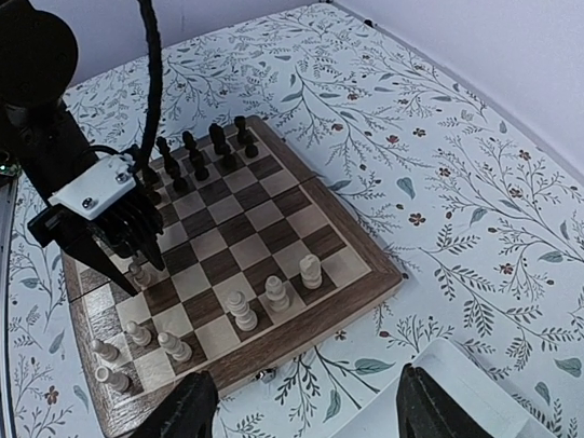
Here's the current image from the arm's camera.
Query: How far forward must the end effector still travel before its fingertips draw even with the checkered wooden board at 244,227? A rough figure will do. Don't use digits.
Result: twenty-four centimetres
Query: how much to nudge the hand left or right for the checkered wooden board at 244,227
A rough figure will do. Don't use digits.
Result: left: five centimetres
